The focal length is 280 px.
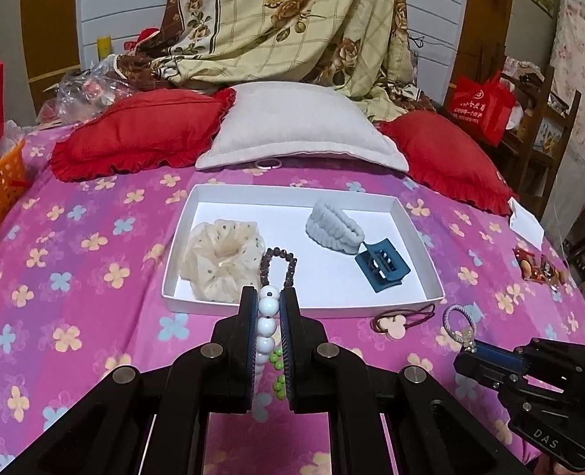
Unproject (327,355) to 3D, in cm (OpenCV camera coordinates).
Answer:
(1.1, 3.4, 7.8)

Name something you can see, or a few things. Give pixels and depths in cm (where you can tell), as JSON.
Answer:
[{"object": "white bead necklace", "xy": [267, 320]}, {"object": "white tray", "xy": [417, 241], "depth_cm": 39.5}, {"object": "cream scrunchie", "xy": [221, 260], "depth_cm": 32.9}, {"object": "grey scrunchie", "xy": [332, 228], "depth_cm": 37.3}, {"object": "bed", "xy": [39, 251], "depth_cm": 30.8}, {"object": "brown bead bracelet", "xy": [279, 262]}]

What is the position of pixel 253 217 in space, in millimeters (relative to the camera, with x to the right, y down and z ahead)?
(-58, -29, 423)

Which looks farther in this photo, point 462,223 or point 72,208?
point 462,223

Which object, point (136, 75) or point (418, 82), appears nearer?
point (136, 75)

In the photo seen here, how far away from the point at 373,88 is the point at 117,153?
0.996 metres

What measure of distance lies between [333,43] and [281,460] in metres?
1.144

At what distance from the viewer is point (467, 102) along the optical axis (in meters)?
1.088

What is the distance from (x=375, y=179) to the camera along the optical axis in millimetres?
560

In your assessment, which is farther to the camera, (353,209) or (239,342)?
(353,209)

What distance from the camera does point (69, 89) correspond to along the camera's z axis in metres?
0.574

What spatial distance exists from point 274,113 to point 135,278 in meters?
0.391

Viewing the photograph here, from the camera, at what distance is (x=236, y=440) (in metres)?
0.208

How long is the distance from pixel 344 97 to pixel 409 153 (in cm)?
20.7

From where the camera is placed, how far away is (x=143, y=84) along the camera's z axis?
2.318 feet

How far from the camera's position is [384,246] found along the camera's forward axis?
379 mm

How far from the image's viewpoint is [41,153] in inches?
18.20

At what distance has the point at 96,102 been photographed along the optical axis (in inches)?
26.92
